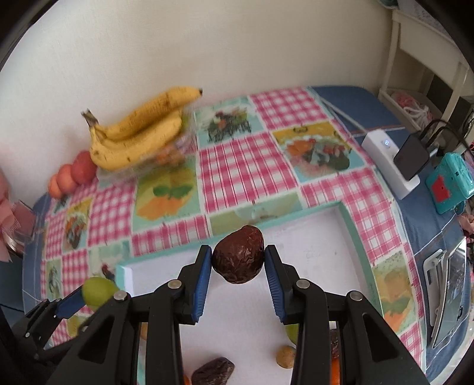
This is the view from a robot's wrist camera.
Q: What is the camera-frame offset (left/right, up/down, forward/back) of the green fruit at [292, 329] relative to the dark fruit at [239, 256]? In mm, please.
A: right by 52 millimeters, then down by 89 millimeters, then forward by 28 millimeters
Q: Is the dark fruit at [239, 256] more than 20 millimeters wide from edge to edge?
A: yes
